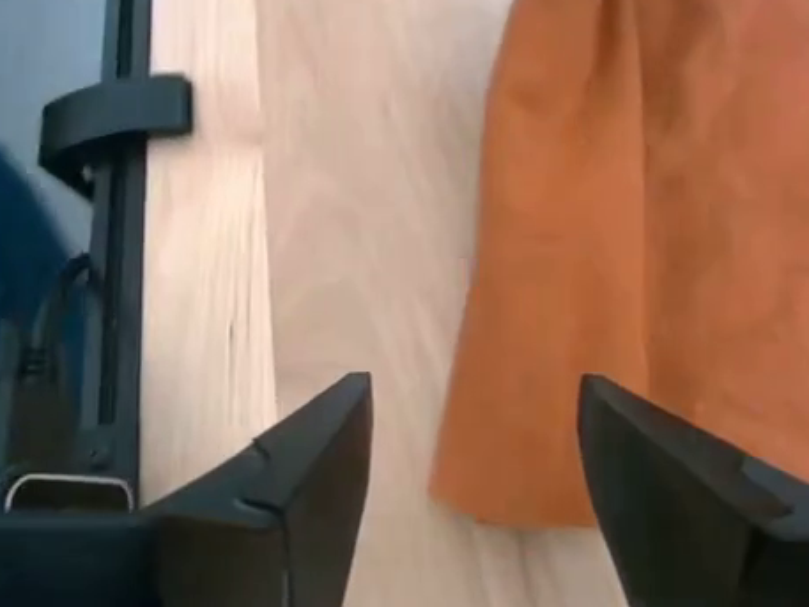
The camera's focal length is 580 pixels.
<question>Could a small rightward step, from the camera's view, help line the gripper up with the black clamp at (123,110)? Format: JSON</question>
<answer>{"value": "no"}</answer>
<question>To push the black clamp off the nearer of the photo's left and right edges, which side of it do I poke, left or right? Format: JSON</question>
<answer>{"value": "right"}</answer>
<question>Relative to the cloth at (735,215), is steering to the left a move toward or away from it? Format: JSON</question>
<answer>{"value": "away from"}</answer>
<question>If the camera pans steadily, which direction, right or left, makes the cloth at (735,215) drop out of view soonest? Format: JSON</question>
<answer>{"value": "left"}</answer>
